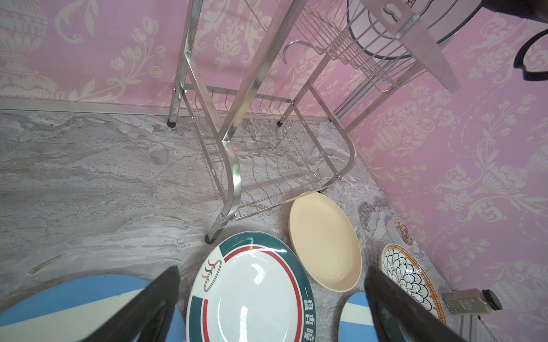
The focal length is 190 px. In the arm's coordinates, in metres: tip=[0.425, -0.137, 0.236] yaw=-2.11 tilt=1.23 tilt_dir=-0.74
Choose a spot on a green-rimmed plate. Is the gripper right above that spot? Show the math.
Green-rimmed plate: pixel (252, 298)
Where the gripper would land: (183, 318)
Offset right in the image ≈ 0.098 m
Offset up in the image ≈ 0.029 m
Image right, in the arm's axes = (cos(yaw), sin(yaw)) = (cos(-2.11), sin(-2.11)) = (-0.513, -0.858)
Image up, in the arm's axes = (-sin(yaw), cos(yaw)) = (0.858, -0.513)
Move = offset right · image right + offset up · image up = 0.098 · (-0.513, -0.858) + 0.029 · (0.858, -0.513) = (-0.025, -0.099) m
Target = tip + move = (0.425, -0.137) + (-0.025, -0.099) = (0.400, -0.236) m
Length of the move = √((-0.025)² + (-0.099)²) = 0.102 m
Lined up (within 0.02 m)? 0.102 ≥ 0.02, so no
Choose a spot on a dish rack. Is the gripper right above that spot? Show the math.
Dish rack: pixel (267, 165)
Where the gripper would land: (183, 318)
Offset right in the image ≈ 0.121 m
Offset up in the image ≈ 0.292 m
Image right, in the arm's axes = (cos(yaw), sin(yaw)) = (cos(-2.11), sin(-2.11)) = (-0.513, -0.858)
Image up, in the arm's axes = (-sin(yaw), cos(yaw)) = (0.858, -0.513)
Move = offset right · image right + offset up · image up = 0.121 · (-0.513, -0.858) + 0.292 · (0.858, -0.513) = (0.188, -0.254) m
Target = tip + move = (0.425, -0.137) + (0.188, -0.254) = (0.613, -0.391) m
Length of the move = √(0.188² + (-0.254)²) = 0.316 m
Lined up (within 0.02 m)? 0.316 ≥ 0.02, so no
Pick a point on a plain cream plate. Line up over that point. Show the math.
Plain cream plate: pixel (322, 235)
Where the gripper would land: (183, 318)
Offset right in the image ≈ 0.272 m
Offset up in the image ≈ 0.157 m
Image right, in the arm's axes = (cos(yaw), sin(yaw)) = (cos(-2.11), sin(-2.11)) = (-0.513, -0.858)
Image up, in the arm's axes = (-sin(yaw), cos(yaw)) = (0.858, -0.513)
Move = offset right · image right + offset up · image up = 0.272 · (-0.513, -0.858) + 0.157 · (0.858, -0.513) = (-0.005, -0.314) m
Target = tip + move = (0.425, -0.137) + (-0.005, -0.314) = (0.420, -0.451) m
Length of the move = √((-0.005)² + (-0.314)²) = 0.314 m
Lined up to begin with (within 0.02 m)? 0.314 ≥ 0.02, so no
